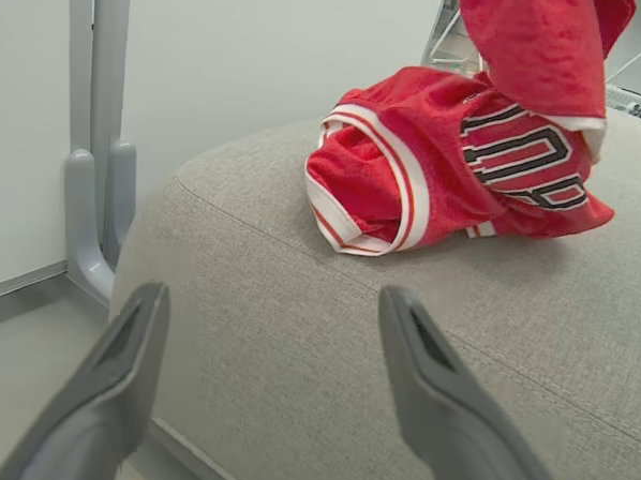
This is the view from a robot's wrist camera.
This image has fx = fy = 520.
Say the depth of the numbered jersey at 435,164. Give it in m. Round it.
0.34 m
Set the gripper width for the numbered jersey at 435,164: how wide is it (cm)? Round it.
11 cm
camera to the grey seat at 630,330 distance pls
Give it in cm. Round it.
33 cm
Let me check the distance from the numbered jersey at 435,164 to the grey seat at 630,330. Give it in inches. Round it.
6 in
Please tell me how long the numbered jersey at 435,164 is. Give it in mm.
173 mm
